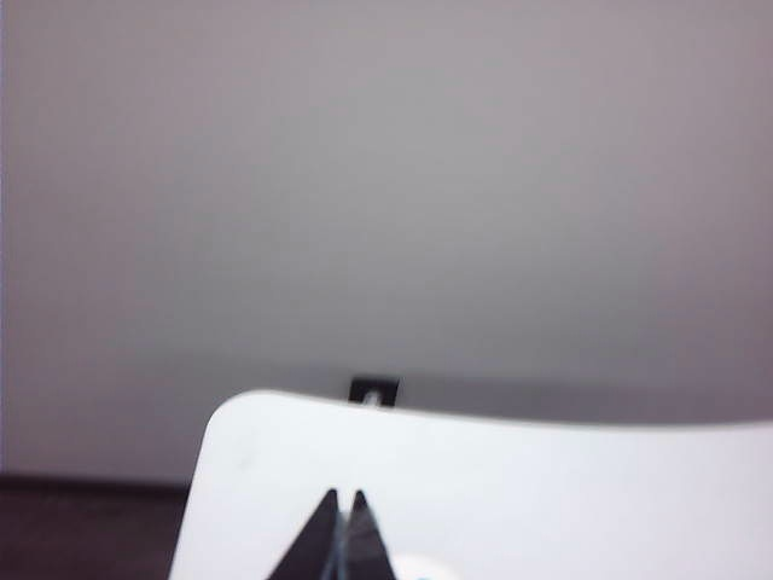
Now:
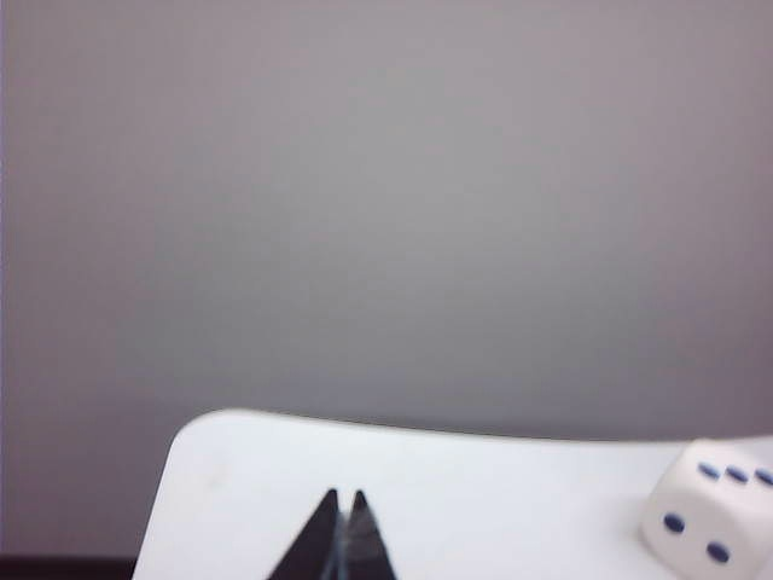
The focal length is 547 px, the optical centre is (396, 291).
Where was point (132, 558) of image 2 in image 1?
[183, 483]
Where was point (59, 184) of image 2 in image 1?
[99, 153]
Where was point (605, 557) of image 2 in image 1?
[600, 546]
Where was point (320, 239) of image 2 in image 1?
[350, 207]
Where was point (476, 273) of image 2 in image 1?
[505, 240]
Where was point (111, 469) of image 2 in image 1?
[162, 408]
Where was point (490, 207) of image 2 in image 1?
[523, 175]
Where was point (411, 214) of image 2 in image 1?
[440, 182]
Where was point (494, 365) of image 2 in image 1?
[520, 327]
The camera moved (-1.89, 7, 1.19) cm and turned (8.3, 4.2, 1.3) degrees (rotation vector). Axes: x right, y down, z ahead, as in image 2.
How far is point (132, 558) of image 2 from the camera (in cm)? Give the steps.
In image 1: (183, 483)
Lens distortion: small
Corrected for the turn = (183, 483) rotated by (-8.3, -4.2, -1.3) degrees = (125, 592)
Disparity in y = 592 - 558 = 34 px
Pixels from centre = 592 - 291 = 301 px
Depth = (focal length * move down - pixels from centre * move ahead) / disparity = (547 * 7 - 301 * 1.19) / 34 = (3829 - 358.19) / 34 = 3470.81 / 34 = 102.1 cm
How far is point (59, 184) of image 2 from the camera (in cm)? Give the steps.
In image 1: (99, 153)
Lens distortion: small
Corrected for the turn = (99, 153) rotated by (-8.3, -4.2, -1.3) degrees = (51, 238)
Disparity in y = 238 - 184 = 54 px
Pixels from centre = 238 - 291 = -53 px
Depth = (focal length * move down - pixels from centre * move ahead) / disparity = (547 * 7 - (-53) * 1.19) / 54 = (3829 - (-63.07)) / 54 = 3892.07 / 54 = 72.1 cm
